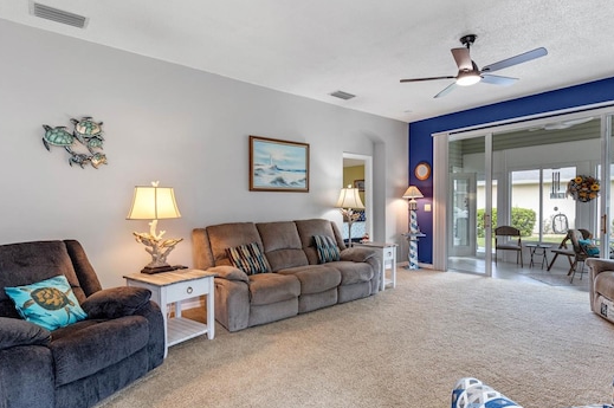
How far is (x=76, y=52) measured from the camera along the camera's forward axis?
3.36m

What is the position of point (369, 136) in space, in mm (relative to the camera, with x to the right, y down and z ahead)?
(1132, -1211, 6493)

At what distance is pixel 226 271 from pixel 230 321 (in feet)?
1.53

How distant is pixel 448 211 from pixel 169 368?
5.40 meters

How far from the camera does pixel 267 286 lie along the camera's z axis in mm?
3515

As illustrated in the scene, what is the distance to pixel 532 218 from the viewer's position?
6673 millimetres

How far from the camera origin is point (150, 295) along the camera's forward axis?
2.68 m

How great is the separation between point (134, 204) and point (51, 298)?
1059 millimetres

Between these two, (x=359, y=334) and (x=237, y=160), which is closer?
(x=359, y=334)

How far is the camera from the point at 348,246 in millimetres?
5414

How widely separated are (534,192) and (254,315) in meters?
5.86

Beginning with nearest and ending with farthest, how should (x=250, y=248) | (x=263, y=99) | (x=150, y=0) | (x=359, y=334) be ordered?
(x=150, y=0), (x=359, y=334), (x=250, y=248), (x=263, y=99)

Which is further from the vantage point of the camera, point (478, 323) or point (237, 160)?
point (237, 160)

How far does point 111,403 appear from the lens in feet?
7.05

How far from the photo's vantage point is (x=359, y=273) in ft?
14.4

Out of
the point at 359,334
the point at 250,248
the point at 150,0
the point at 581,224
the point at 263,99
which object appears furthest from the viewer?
the point at 581,224

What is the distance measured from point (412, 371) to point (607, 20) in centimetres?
335

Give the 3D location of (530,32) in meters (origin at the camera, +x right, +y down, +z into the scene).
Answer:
(2.03, -1.56, 3.30)

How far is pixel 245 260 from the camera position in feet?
12.8

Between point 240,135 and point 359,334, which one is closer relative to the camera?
point 359,334

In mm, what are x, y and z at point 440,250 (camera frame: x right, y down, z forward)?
(2418, 842, 6454)

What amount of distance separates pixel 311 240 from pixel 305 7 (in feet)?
9.19

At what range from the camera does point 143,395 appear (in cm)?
225
